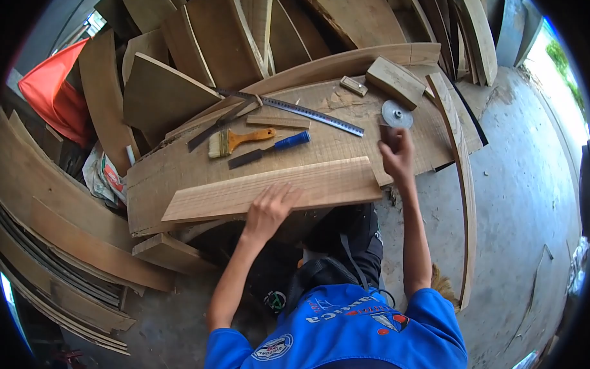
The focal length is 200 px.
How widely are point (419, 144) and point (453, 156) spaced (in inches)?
5.03

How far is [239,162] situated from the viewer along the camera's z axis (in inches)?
19.40

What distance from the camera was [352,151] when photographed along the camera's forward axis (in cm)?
47.1

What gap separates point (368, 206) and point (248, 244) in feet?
1.28

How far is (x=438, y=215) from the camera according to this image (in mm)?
656

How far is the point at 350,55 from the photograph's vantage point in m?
0.47

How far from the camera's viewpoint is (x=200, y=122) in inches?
21.27

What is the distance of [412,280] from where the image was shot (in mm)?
295

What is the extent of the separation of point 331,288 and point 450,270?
60.2cm

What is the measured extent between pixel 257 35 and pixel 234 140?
31.6 cm

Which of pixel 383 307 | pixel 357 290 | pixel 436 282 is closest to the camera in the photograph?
pixel 383 307

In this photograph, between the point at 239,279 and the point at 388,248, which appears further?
the point at 388,248

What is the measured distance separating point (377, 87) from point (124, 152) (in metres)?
0.97

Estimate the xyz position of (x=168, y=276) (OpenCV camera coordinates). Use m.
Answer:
(-0.588, 0.422, 0.715)

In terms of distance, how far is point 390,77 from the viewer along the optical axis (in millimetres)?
449

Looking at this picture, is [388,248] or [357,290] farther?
[388,248]

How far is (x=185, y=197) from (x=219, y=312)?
0.30 meters

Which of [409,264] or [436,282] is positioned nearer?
[409,264]

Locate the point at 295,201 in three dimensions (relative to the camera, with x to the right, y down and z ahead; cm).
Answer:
(0.2, 3.3, 38.3)

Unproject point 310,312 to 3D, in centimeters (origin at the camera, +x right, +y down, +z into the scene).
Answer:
(2.9, 23.1, 30.5)

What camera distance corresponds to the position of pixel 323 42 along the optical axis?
0.53 m

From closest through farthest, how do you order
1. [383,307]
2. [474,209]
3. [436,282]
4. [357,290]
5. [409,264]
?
1. [383,307]
2. [409,264]
3. [357,290]
4. [474,209]
5. [436,282]

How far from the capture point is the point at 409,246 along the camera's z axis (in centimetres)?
32.0
